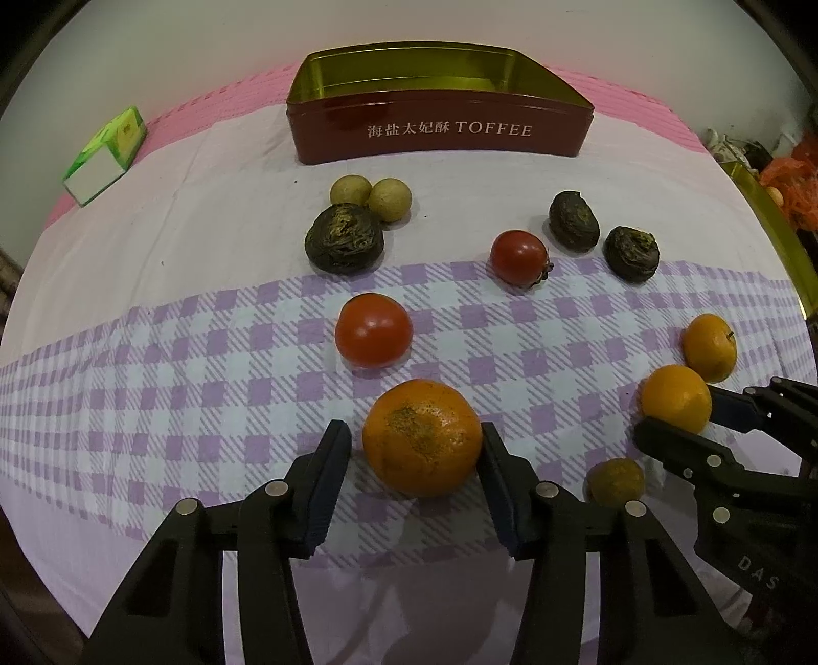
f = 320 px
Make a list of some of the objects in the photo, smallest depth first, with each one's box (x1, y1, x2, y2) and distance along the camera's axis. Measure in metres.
- small green round fruit: [587, 458, 645, 508], 0.101 m
- red tomato: [335, 293, 413, 368], 0.117 m
- red tomato: [489, 230, 553, 288], 0.136 m
- small green round fruit: [367, 178, 412, 223], 0.151 m
- brown metal toffee tin: [287, 42, 593, 164], 0.152 m
- small green round fruit: [330, 174, 372, 206], 0.154 m

